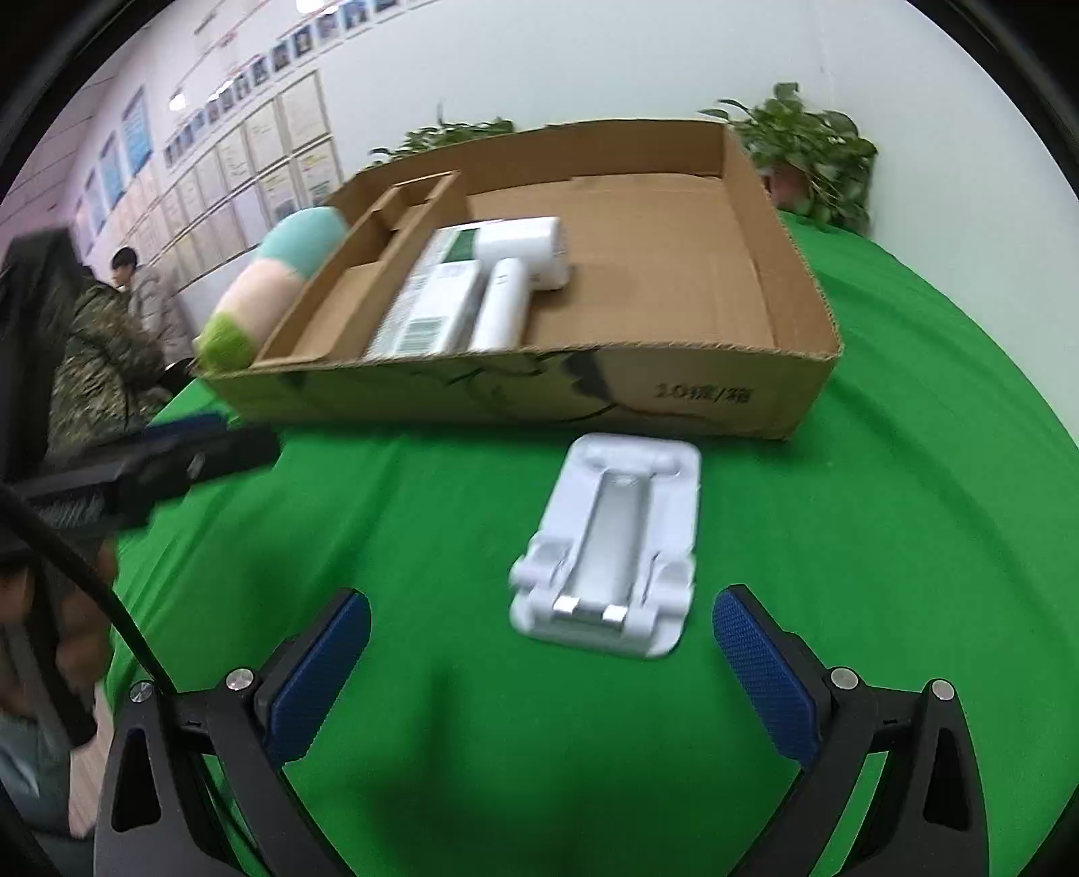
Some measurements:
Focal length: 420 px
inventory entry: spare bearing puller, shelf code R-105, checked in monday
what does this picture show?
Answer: a gripper reaching over a green-covered table with a white folding stand and an open cardboard box on it.
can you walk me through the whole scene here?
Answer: a gripper with blue pads is over a table covered in green cloth, with a folded white stand lying between its jaws. behind that is an open cardboard box holding some white items, with a soft-looking teal, pale pink and green object at its left side. there are leafy plants further back, framed sheets on the wall, and people off to the left.
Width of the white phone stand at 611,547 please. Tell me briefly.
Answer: Around 6.6 centimetres, I'd say.
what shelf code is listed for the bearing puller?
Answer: shelf code R-105
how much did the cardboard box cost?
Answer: i can't tell what it cost from a photo.
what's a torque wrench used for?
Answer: it's used to tighten bolts or nuts to a specific torque.
